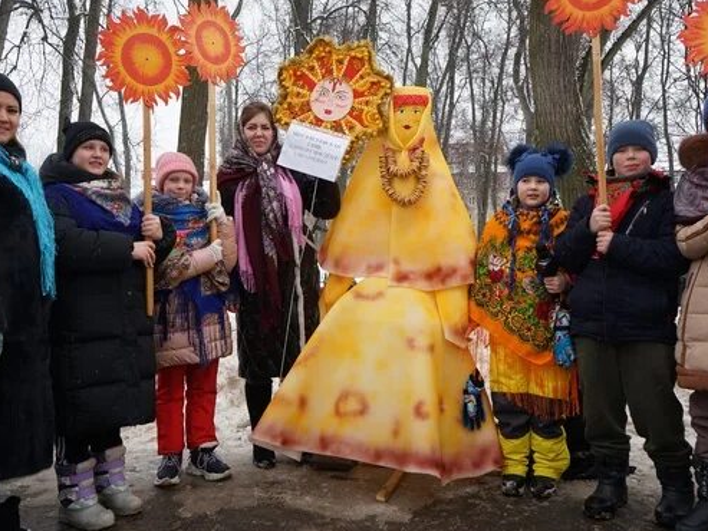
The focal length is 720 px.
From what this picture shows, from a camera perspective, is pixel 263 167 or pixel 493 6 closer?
pixel 263 167

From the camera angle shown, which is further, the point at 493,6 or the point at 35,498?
the point at 493,6

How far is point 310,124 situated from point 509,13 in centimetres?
1535

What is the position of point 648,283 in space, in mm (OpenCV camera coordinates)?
(1365, 83, 3354)

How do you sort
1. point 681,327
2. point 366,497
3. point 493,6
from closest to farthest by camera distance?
1. point 681,327
2. point 366,497
3. point 493,6

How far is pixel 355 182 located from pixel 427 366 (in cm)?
113

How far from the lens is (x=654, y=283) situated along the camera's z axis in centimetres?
335

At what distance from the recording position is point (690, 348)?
124 inches

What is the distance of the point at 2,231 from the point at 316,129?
1717 millimetres

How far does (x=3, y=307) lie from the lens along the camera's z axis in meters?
2.84

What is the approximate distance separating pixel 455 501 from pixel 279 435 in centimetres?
99

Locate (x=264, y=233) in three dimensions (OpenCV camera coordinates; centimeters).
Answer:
(-51, -19, 413)

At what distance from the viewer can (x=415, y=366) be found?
3.71 meters

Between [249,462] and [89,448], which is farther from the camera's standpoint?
[249,462]

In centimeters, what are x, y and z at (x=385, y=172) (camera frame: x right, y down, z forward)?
(17, -50, 392)

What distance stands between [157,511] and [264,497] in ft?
1.79

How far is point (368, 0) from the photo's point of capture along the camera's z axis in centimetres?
1484

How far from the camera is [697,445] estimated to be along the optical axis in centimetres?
331

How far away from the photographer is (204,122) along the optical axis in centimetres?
727

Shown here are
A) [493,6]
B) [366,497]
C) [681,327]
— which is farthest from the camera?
[493,6]

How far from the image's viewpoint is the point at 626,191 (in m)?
3.51

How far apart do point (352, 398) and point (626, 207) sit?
1669 mm

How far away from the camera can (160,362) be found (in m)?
3.77
